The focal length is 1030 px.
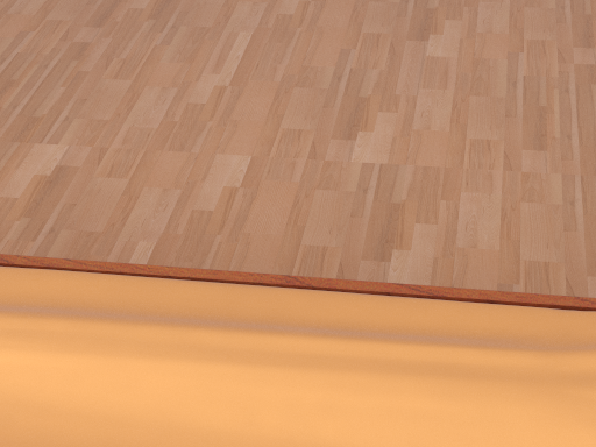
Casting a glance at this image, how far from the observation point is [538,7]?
2475mm

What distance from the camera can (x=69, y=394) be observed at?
40.8 inches

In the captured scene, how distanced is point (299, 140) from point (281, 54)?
0.37 meters

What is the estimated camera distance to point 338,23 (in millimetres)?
2449

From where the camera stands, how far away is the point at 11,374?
1059 millimetres

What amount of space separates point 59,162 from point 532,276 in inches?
36.5

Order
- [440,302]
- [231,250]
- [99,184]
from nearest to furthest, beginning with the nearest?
[440,302]
[231,250]
[99,184]

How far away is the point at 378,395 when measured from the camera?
1.00m

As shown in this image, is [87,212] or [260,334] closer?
[260,334]

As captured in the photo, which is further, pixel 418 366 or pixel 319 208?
pixel 319 208

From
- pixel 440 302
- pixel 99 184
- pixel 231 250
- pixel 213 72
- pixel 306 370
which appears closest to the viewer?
pixel 306 370

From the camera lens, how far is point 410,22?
2.44 metres

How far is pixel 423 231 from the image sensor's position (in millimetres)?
1777

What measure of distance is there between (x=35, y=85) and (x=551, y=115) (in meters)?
1.09

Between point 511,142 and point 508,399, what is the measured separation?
3.55 feet

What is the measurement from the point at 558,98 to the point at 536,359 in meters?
1.19

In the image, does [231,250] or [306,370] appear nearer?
[306,370]

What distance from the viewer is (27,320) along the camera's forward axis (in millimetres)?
1115

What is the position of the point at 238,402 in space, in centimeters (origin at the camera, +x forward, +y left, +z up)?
(101, 6, -18)

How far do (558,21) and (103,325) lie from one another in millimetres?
1640

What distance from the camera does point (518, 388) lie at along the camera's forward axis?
3.27ft

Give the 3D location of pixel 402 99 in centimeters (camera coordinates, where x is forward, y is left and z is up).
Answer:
(215, -21, 25)

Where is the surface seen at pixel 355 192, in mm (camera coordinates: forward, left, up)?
(1881, -105, 55)
